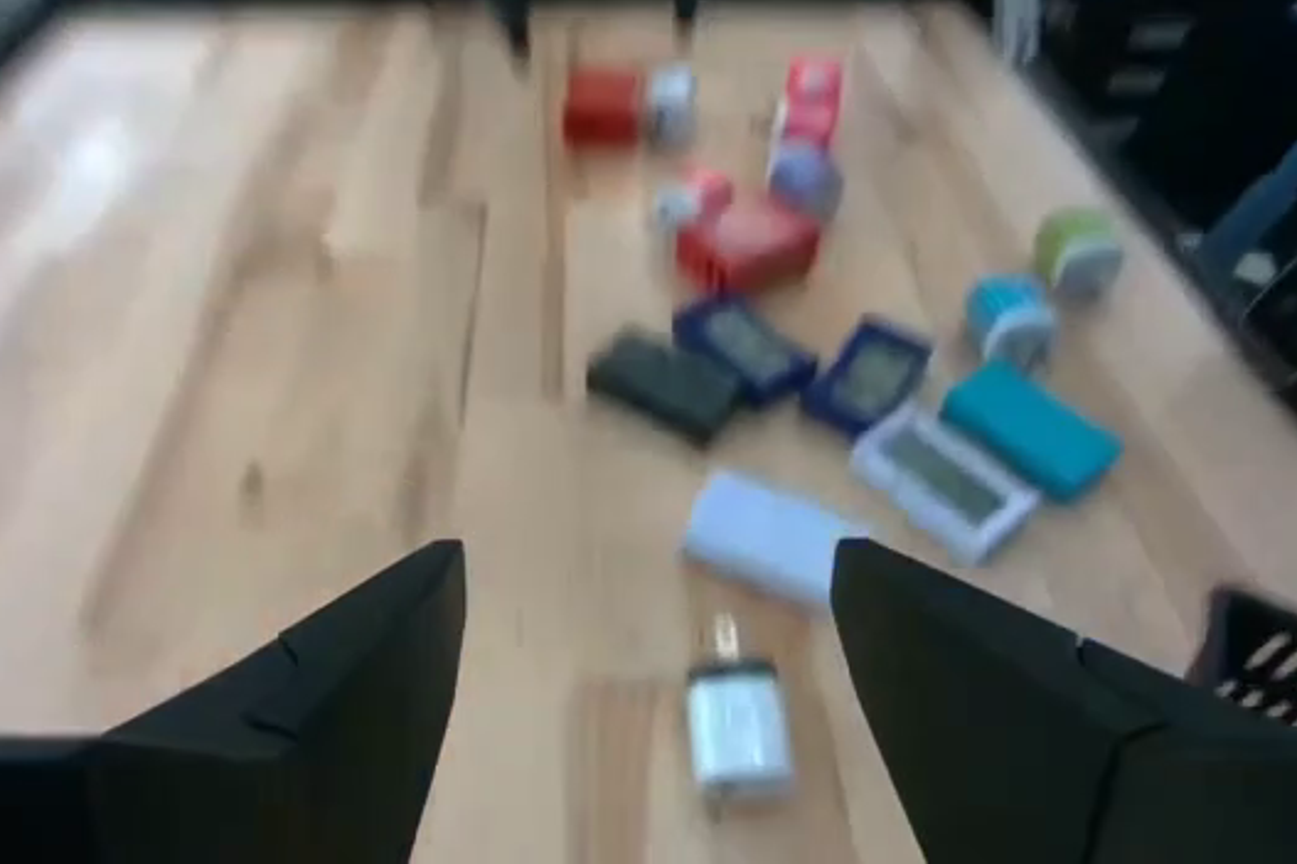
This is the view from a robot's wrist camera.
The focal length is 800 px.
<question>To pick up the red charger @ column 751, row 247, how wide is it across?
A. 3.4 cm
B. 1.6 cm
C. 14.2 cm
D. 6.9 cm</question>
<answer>D</answer>
